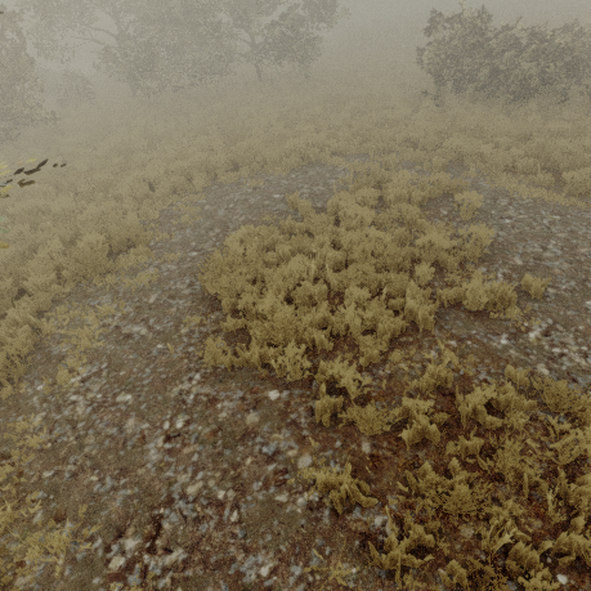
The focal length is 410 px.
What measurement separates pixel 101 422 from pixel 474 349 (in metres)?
5.41

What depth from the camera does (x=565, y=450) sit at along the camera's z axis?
4.42m

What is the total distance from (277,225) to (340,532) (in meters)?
7.09

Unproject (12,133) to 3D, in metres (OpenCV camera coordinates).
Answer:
(-12.24, -7.05, 17.60)

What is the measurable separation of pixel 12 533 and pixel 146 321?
359 centimetres

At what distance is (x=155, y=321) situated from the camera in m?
7.48

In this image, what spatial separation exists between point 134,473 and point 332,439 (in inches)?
95.8

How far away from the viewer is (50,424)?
5858 millimetres

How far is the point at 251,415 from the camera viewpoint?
5.62 meters

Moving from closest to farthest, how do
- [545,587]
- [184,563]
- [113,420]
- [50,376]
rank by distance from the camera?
1. [545,587]
2. [184,563]
3. [113,420]
4. [50,376]

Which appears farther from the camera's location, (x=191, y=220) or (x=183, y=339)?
(x=191, y=220)

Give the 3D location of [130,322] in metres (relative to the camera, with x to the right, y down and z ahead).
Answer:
(-2.98, 0.47, 7.53)

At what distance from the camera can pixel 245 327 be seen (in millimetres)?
7077

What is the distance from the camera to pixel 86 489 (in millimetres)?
5018

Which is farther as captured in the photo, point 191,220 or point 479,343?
point 191,220

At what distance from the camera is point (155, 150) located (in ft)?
51.2

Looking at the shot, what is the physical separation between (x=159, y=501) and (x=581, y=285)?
23.9 ft

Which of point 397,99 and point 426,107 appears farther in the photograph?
point 397,99

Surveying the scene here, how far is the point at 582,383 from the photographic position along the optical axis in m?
5.46

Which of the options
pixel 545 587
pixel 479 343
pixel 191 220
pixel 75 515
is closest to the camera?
pixel 545 587

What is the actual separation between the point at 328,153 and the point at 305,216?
502 cm

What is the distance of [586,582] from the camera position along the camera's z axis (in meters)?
3.78

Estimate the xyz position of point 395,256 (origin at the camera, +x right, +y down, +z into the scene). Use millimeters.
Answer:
(1891, -745, 7692)
